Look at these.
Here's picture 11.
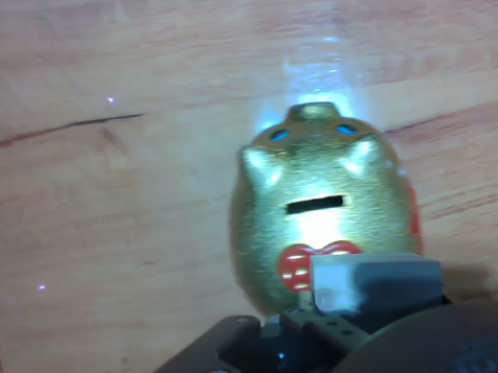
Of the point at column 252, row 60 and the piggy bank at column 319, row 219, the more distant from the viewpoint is the point at column 252, row 60.
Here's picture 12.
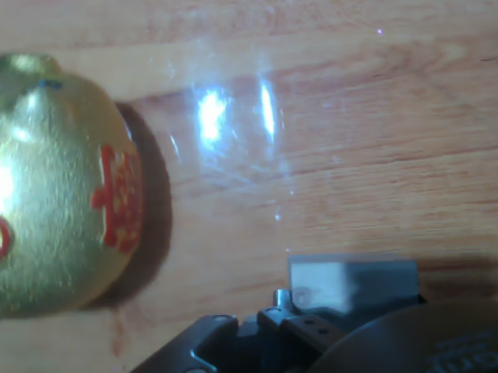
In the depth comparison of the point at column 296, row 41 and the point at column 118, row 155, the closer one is the point at column 118, row 155.
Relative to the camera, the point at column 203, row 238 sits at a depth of 34.5 centimetres.
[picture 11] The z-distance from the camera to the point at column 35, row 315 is 41.9 centimetres.
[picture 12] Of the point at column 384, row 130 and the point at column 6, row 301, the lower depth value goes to the point at column 6, row 301.
